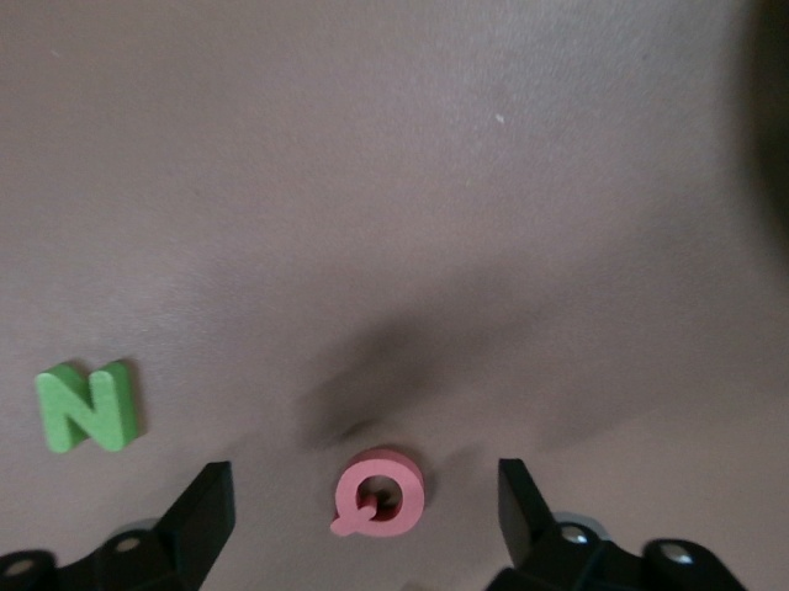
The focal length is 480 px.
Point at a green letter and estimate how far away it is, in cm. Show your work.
Location: (94, 406)
Edge pixels: (41, 409), (132, 405)
Span in the image = √((132 − 41)² + (409 − 405)²) = 91 px
Actual span ≈ 3.2 cm
Distance from the camera = focal length × actual span ÷ span in the image = 480 × 3.2 ÷ 91 = 16.9 cm
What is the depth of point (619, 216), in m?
0.16
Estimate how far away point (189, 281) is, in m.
0.17
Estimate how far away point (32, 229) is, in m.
0.17
